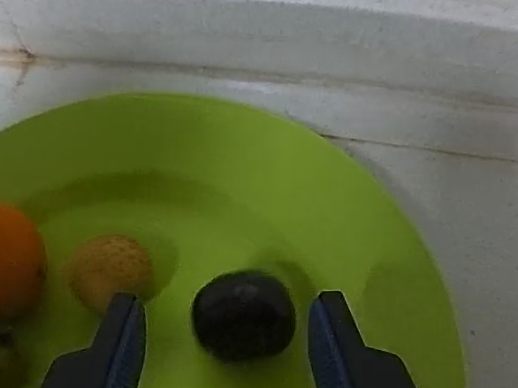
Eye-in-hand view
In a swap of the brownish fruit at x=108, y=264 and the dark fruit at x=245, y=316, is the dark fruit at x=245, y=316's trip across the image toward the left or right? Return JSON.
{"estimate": "left"}
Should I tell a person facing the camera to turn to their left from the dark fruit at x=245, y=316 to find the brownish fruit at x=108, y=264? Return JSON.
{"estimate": "no"}
